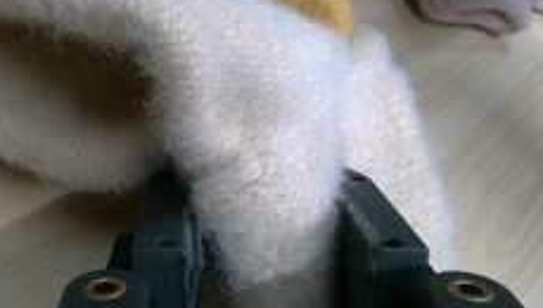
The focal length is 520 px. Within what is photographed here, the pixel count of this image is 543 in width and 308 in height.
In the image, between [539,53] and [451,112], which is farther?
[539,53]

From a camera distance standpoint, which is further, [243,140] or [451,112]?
[451,112]

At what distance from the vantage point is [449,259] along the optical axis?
170 mm

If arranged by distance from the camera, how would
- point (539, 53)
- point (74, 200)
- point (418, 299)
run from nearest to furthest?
point (418, 299) < point (74, 200) < point (539, 53)

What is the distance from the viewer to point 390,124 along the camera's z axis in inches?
6.47

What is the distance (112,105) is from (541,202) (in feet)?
0.65

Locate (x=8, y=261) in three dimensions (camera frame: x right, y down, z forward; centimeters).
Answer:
(-5.0, 2.1, 9.2)

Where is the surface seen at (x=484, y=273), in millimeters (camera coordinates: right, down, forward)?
(72, 41, 183)

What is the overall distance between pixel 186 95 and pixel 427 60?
0.511ft

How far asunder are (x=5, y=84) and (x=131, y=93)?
0.066ft

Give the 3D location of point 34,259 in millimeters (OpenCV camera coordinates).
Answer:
(-47, 21, 95)

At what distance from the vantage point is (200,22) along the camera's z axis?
7.9cm

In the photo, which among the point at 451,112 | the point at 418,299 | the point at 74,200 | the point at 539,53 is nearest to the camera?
the point at 418,299

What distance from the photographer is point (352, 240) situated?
0.08m

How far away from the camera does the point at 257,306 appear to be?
0.274ft

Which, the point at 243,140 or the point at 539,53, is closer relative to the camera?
the point at 243,140

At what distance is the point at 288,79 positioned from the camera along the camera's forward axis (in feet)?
0.29

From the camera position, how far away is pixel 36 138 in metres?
0.08

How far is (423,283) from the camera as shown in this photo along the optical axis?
0.07 metres

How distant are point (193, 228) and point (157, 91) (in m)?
0.02

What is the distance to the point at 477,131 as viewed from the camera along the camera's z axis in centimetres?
21.6
